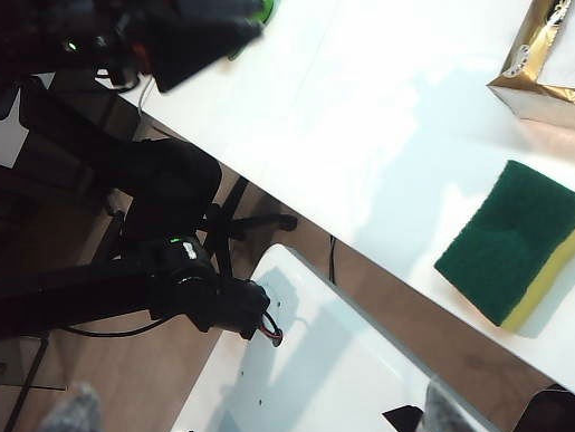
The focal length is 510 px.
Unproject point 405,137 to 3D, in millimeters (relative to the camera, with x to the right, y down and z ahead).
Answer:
(119, -79, 504)

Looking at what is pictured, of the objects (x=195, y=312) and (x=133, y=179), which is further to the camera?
(x=133, y=179)

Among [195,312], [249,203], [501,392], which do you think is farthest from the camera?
[249,203]

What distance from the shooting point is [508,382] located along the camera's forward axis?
1.155 m

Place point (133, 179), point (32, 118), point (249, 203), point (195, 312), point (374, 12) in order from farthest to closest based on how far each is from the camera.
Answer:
point (249, 203) → point (133, 179) → point (32, 118) → point (374, 12) → point (195, 312)

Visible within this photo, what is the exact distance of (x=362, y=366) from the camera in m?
0.465

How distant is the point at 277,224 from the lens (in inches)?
82.70

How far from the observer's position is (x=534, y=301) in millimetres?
349

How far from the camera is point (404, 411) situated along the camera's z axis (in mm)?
416

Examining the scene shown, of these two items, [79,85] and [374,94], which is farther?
[79,85]

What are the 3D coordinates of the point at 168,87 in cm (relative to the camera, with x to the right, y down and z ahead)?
(-8.9, -9.6, 38.1)

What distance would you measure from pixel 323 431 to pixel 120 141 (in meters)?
1.578

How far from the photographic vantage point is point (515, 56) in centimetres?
35.0

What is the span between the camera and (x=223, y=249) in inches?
86.87

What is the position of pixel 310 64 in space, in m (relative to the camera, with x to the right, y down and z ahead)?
(0.032, -0.211, 0.695)

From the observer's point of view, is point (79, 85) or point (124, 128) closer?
point (79, 85)

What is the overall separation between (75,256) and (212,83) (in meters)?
3.186

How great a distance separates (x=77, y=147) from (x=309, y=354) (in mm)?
1373

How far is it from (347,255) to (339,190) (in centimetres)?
116.1

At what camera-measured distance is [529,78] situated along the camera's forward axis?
1.101 feet

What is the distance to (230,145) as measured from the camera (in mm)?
824

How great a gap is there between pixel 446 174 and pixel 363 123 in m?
0.145

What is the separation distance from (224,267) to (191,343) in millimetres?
459
